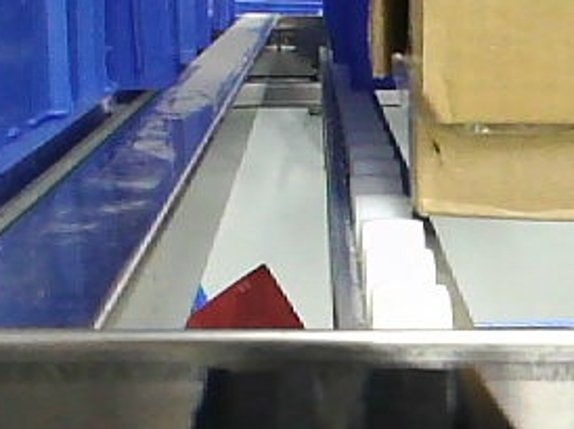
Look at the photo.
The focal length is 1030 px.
The z-distance from the camera to pixel <420, 425> is 9cm.
In this image, the depth of pixel <191, 358> is roughly 21cm.
Relative to the camera, pixel <491, 367> sits at a depth of 21cm.
The distance of pixel <218, 415> from pixel <36, 128> is about 39cm.
Straight-line distance, pixel <420, 425> to pixel <491, 367>: 12cm.
The picture puts pixel <97, 34> at a depth of 62cm.
The camera sees pixel <19, 26> at a depth of 45cm.
